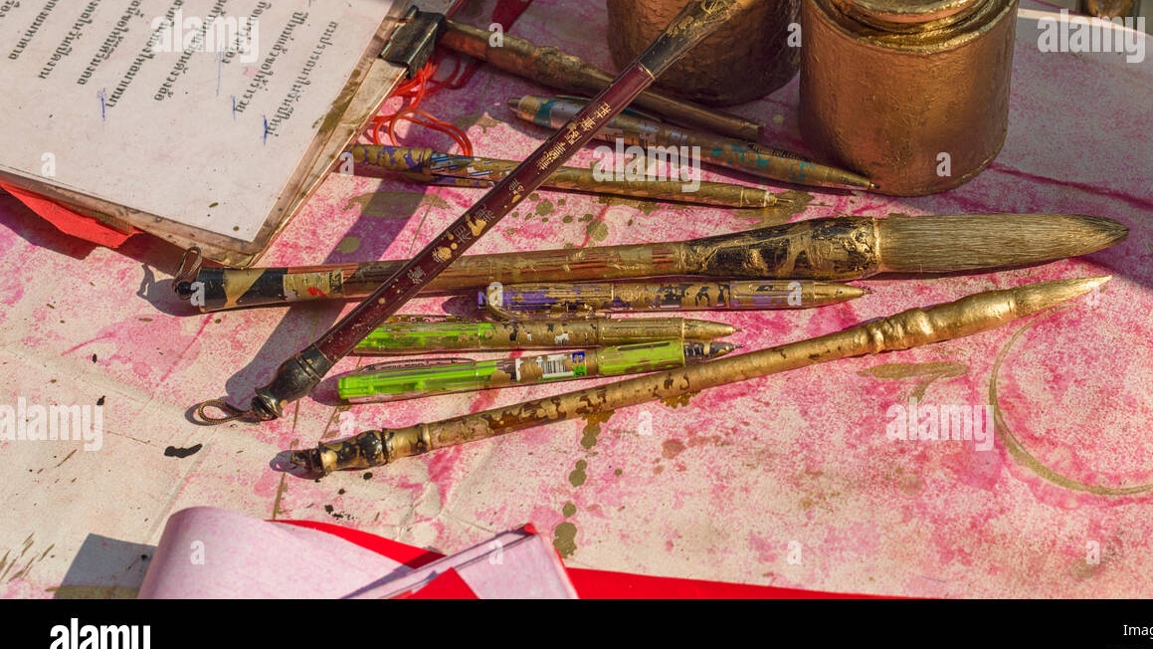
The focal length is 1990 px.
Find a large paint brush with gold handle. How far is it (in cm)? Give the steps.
Pixel: (699, 373)
Edges: (298, 464), (1100, 283)
Size in the image = sqrt((1100 - 298)**2 + (464 - 283)**2) = 822 px
Actual size ~ 28.4 cm
Distance from the camera = focal length * actual size / size in the image = 1990 * 28.4 / 822 = 68.8 cm
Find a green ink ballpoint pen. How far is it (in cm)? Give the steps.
Pixel: (518, 368)
Edges: (336, 387), (732, 348)
Size in the image = sqrt((732 - 336)**2 + (387 - 348)**2) = 398 px
Actual size ~ 13.9 cm
Distance from the camera = focal length * actual size / size in the image = 1990 * 13.9 / 398 = 69.5 cm
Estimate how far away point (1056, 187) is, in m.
0.738
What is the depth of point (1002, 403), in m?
0.686
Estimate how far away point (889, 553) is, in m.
0.660
